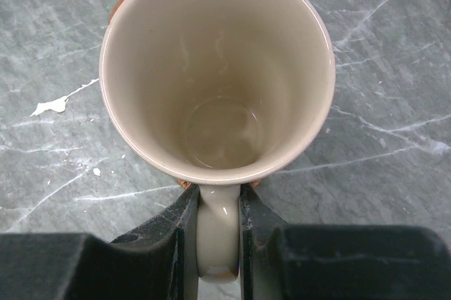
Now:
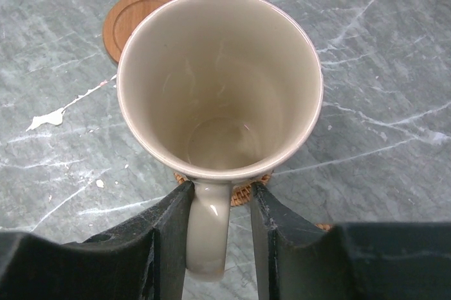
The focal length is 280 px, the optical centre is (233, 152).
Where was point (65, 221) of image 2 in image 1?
[61, 206]
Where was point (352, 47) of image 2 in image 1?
[357, 50]
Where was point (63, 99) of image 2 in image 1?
[67, 88]
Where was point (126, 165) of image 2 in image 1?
[123, 155]
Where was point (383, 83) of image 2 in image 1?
[386, 89]
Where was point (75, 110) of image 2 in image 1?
[78, 98]
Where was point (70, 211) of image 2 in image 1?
[66, 197]
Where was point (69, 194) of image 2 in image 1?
[67, 180]
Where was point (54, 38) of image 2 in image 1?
[62, 28]
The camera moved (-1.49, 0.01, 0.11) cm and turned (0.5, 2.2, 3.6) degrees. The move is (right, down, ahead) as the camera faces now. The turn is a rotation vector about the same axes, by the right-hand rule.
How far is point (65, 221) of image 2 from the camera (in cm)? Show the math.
Same point in image 1: (61, 206)
Lens distortion: small
Without the rotation = (61, 206) rotated by (-0.5, -2.2, -3.6) degrees = (49, 221)
Shift in x = 49 − 65 = -16 px
Pixels from centre = 49 − 233 = -184 px
Depth = (focal length × move right − pixels from centre × move ahead) / shift = (280 × (-1.49) − (-184) × 0.11) / (-16) = (-417.2 − (-20.24)) / (-16) = -396.96 / (-16) = 24.8 cm
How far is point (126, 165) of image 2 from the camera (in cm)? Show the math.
Same point in image 1: (123, 155)
Lens distortion: small
Without the rotation = (123, 155) rotated by (-0.5, -2.2, -3.6) degrees = (111, 165)
Shift in x = 111 − 126 = -15 px
Pixels from centre = 111 − 233 = -122 px
Depth = (focal length × move right − pixels from centre × move ahead) / shift = (280 × (-1.49) − (-122) × 0.11) / (-15) = (-417.2 − (-13.42)) / (-15) = -403.78 / (-15) = 26.9 cm
